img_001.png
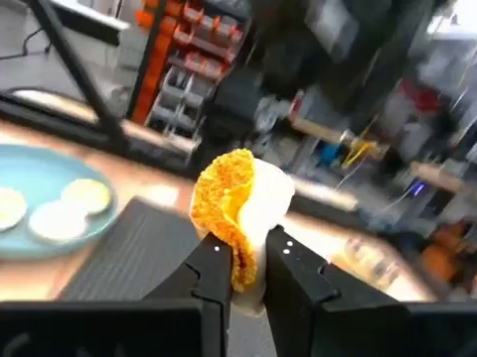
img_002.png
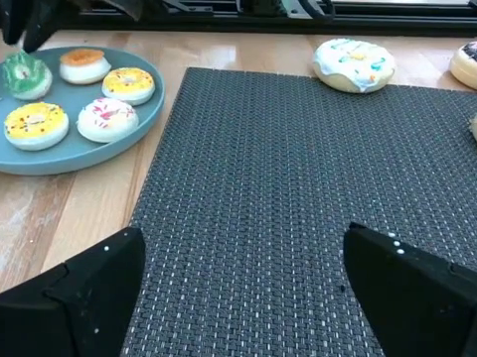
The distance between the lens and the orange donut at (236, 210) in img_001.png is 3.7 inches.
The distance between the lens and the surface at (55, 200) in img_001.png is 12.7 inches.
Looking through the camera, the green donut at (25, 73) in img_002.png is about 11.4 inches away.
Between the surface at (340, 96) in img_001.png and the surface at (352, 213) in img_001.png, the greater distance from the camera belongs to the surface at (352, 213) in img_001.png.
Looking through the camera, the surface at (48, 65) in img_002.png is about 12.3 inches away.
